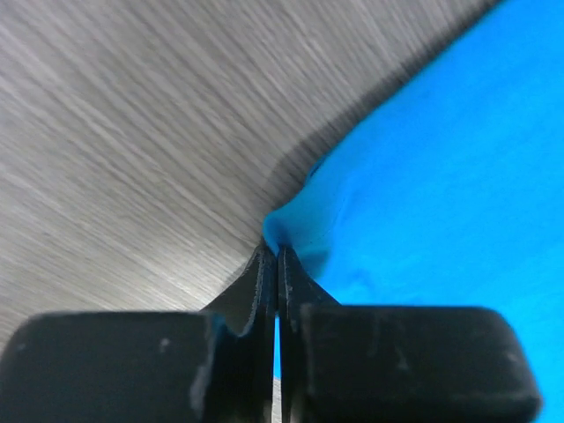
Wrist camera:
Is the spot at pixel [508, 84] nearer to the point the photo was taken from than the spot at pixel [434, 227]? yep
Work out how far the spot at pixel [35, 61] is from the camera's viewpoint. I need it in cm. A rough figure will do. ~10 centimeters
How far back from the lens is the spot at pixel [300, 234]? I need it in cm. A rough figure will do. ~15 centimeters
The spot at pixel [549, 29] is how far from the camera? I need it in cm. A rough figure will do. ~12 centimeters
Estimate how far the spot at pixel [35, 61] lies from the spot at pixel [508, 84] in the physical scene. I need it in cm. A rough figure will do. ~16 centimeters
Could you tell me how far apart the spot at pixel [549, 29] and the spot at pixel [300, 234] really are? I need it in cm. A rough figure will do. ~12 centimeters
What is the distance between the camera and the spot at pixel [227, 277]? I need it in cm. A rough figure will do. ~16 centimeters
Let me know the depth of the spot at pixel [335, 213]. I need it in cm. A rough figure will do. ~15 centimeters
